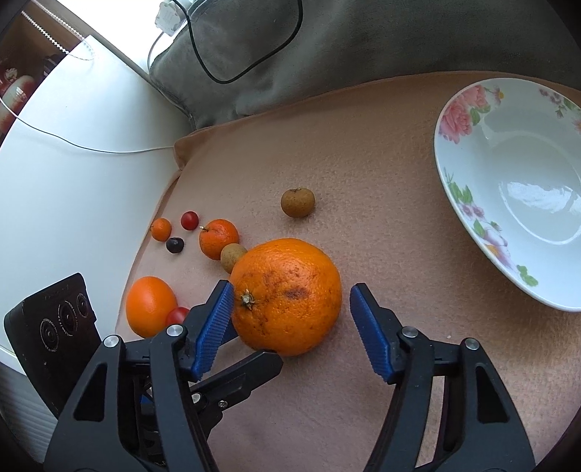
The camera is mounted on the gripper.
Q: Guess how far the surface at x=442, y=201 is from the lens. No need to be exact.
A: approximately 13 cm
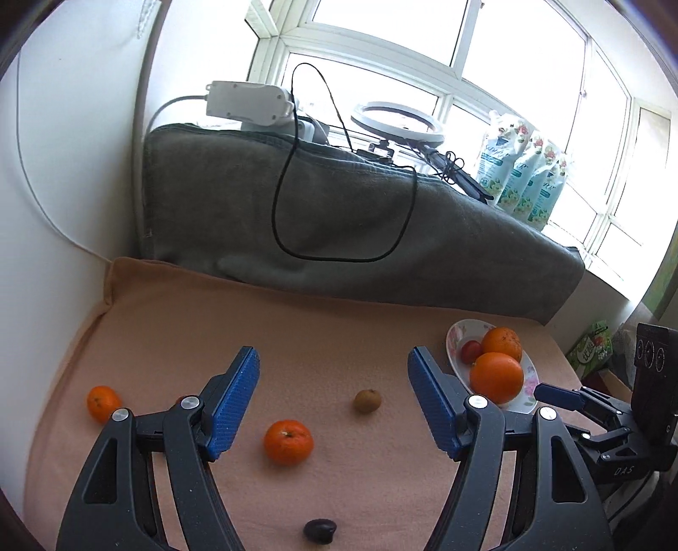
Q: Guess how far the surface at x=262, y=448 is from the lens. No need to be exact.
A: approximately 19 cm
